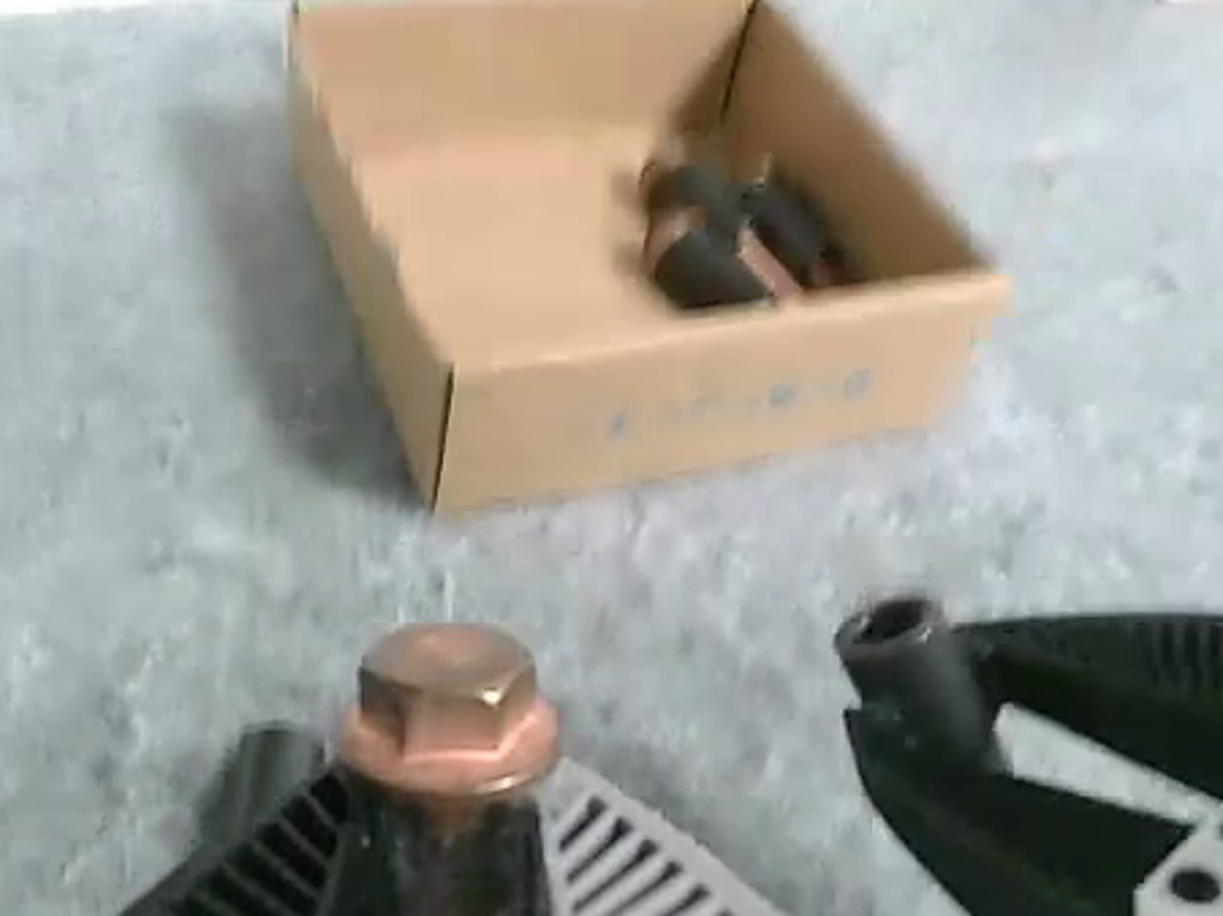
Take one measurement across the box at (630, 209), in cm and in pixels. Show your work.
Real size ≈ 16.0 cm
Edges: (336, 262), (904, 161)
Apparent size = √((904 - 336)² + (262 - 161)²) = 577 px
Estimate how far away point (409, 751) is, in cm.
11.4
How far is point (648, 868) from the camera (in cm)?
10.3
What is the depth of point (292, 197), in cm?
37.6
